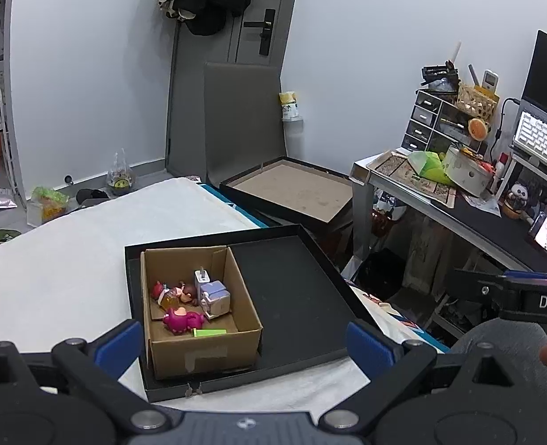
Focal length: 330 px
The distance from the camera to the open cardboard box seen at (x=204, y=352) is 42 cm.
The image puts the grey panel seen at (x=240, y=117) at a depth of 112 cm.
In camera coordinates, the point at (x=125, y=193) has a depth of 165 cm.
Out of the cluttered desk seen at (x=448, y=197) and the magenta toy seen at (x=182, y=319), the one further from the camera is the cluttered desk.
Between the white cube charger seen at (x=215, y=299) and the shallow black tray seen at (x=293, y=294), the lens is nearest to the white cube charger.
